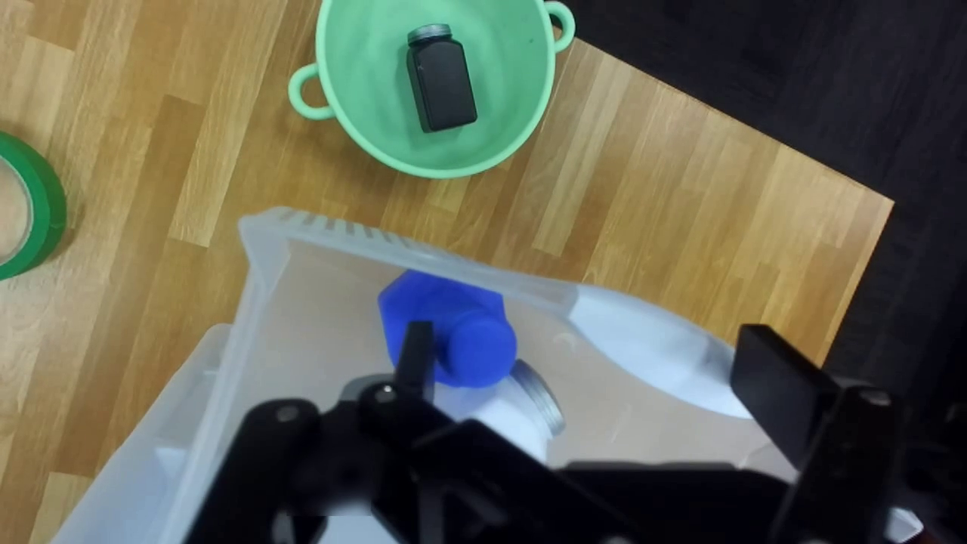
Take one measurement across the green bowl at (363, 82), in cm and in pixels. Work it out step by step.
Actual size ≈ 17.3 cm
Opposite edges: (288, 89), (551, 89)
Size in the image = 551 − 288 = 263 px
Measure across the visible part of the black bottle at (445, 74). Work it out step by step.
Actual size ≈ 4.0 cm
Opposite edges: (411, 82), (468, 70)
Size in the image = √((468 − 411)² + (82 − 70)²) = 58 px
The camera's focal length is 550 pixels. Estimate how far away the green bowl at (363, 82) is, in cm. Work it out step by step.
Distance = focal length × actual size / size in the image = 550 × 17.3 / 263 = 36.2 cm
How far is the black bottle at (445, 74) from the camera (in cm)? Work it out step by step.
Distance = focal length × actual size / size in the image = 550 × 4.0 / 58 = 37.9 cm
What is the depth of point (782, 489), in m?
0.091
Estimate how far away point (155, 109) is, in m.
0.372
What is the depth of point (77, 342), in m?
0.387
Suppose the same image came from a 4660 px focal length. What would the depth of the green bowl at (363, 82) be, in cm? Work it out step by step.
Distance = focal length × actual size / size in the image = 4660 × 17.3 / 263 = 306.5 cm
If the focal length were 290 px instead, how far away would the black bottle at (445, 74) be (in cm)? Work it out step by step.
Distance = focal length × actual size / size in the image = 290 × 4.0 / 58 = 20.0 cm
